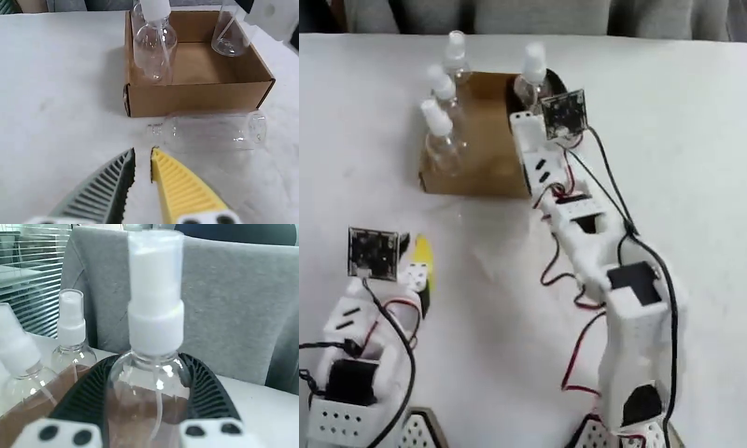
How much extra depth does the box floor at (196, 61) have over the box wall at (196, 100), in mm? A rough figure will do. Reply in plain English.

Subtracting the depth of the box wall at (196, 100) from that of the box floor at (196, 61) gives 76mm.

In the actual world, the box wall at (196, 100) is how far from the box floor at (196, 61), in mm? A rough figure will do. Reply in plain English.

In the real scene, the box wall at (196, 100) and the box floor at (196, 61) are separated by 98mm, point to point.

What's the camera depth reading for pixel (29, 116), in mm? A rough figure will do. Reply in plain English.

Pixel (29, 116) appears at a camera distance of 232mm.

